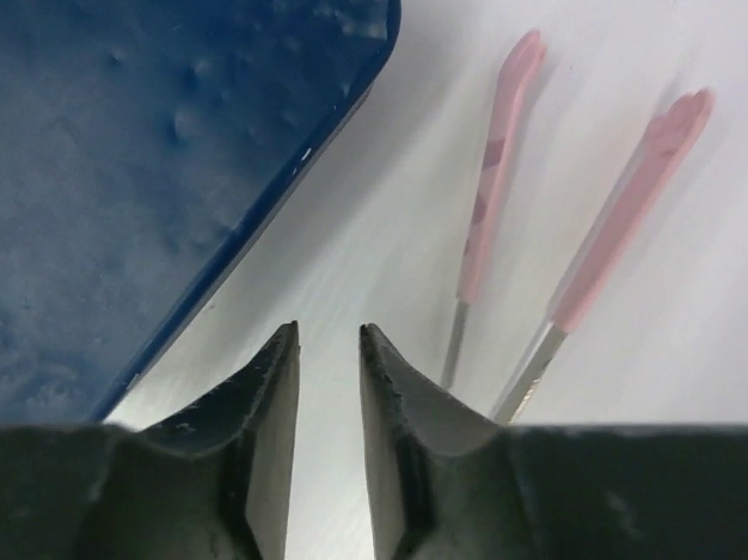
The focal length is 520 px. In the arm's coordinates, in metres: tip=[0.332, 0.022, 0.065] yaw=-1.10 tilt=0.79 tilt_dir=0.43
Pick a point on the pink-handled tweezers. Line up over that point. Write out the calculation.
Pink-handled tweezers: pixel (675, 129)
Going straight down, the gripper lands at: (323, 303)
Offset right in the image ~ 0.131 m
Offset up in the image ~ 0.067 m
Image right, in the arm's axes = (cos(yaw), sin(yaw)) = (cos(-1.10), sin(-1.10)) = (0.454, -0.891)
Image up, in the arm's axes = (-sin(yaw), cos(yaw)) = (0.891, 0.454)
Move = offset right * image right + offset up * image up = 0.131 * (0.454, -0.891) + 0.067 * (0.891, 0.454) = (0.119, -0.086) m
Target = tip + move = (0.332, 0.022) + (0.119, -0.086) = (0.451, -0.064) m
Distance to move = sqrt(0.119**2 + (-0.086)**2) = 0.147 m
Lined up already (within 0.02 m)? 0.147 >= 0.02, so no
